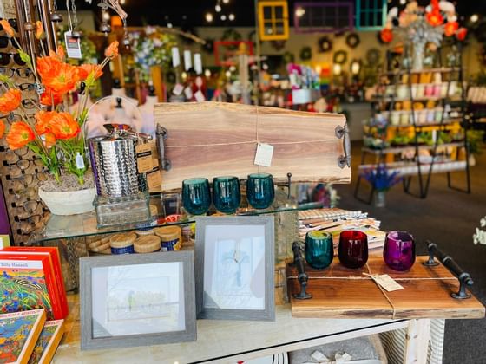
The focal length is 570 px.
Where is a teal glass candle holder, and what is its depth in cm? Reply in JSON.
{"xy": [226, 194], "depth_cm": 155.9}
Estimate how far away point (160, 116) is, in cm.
163.4
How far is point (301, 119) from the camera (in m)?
1.69
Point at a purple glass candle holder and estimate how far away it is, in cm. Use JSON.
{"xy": [399, 250], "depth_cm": 153.0}
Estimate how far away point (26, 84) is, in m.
1.82
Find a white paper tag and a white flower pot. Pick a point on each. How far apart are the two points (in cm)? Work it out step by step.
White paper tag: at (387, 282), depth ≈ 148.9 cm
White flower pot: at (68, 201), depth ≈ 153.3 cm
Gap in the image plane ≈ 86.5 cm
Depth gap = 153.3 - 148.9 = 4.4 cm
Straight-line distance = sqrt(gap in the image plane^2 + depth gap^2) = sqrt(86.5^2 + 4.4^2) = 86.6 cm
